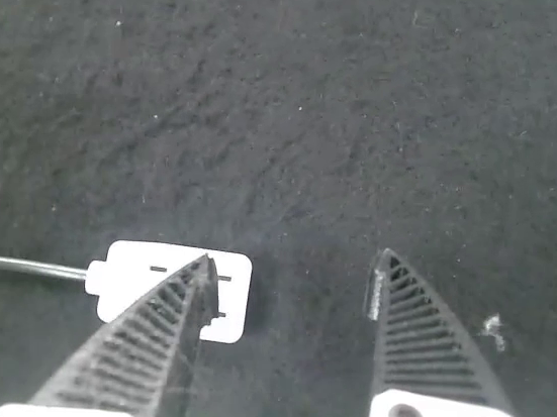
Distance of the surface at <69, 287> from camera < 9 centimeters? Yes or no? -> No
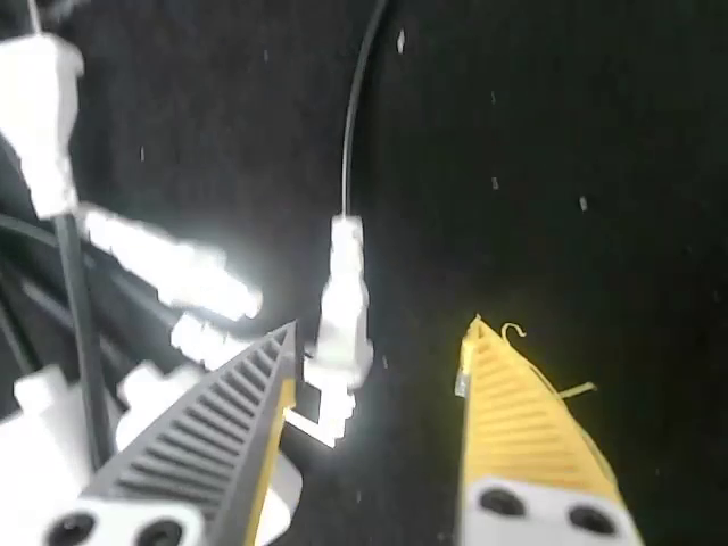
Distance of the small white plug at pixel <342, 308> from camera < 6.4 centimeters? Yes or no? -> No
